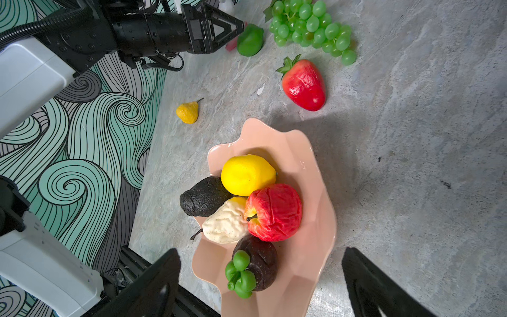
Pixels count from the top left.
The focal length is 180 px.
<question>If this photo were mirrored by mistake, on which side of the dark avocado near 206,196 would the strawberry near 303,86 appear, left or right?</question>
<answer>Left</answer>
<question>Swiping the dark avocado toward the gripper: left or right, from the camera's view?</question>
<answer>Right</answer>
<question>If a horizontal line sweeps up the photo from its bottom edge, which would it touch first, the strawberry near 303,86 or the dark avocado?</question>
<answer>The dark avocado</answer>
